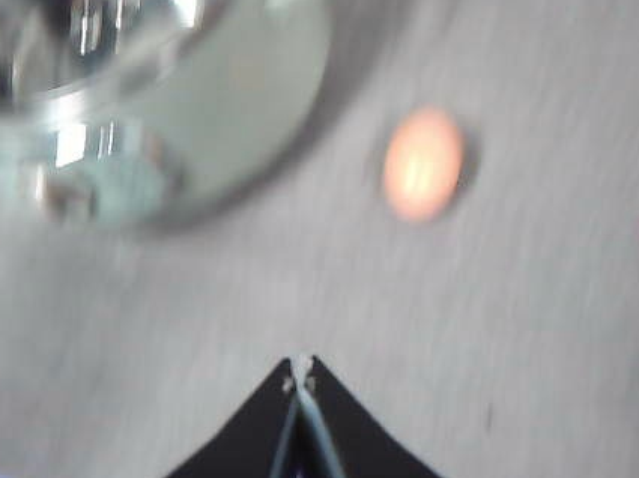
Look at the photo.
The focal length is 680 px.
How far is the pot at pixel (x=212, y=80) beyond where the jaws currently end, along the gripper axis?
225 mm
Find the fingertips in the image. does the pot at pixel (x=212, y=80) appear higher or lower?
higher
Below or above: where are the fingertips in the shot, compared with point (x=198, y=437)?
above
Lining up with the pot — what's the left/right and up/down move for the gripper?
43 mm to the left, 27 mm up
